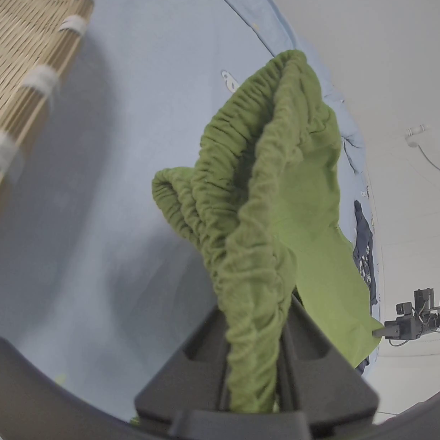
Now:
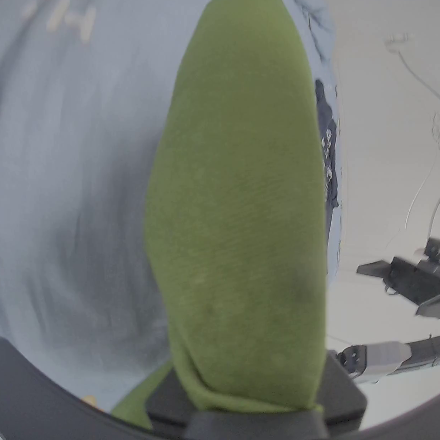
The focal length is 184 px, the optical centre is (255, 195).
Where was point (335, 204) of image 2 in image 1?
[375, 301]
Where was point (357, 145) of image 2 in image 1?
[390, 240]
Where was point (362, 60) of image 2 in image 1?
[387, 157]
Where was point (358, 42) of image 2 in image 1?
[382, 139]
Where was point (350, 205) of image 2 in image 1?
[387, 297]
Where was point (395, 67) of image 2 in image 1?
[417, 160]
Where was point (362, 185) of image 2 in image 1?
[397, 278]
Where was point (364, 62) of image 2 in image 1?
[389, 159]
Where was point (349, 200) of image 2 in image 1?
[386, 292]
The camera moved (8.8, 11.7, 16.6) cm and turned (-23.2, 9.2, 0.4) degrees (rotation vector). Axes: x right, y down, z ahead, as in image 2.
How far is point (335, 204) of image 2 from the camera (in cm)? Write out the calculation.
In image 1: (375, 301)
Lens distortion: too large to triangulate
Depth by eye ≈ 65.8 cm
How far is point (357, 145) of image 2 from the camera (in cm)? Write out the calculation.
In image 1: (390, 240)
Lens distortion: too large to triangulate
Depth by eye ≈ 85.9 cm
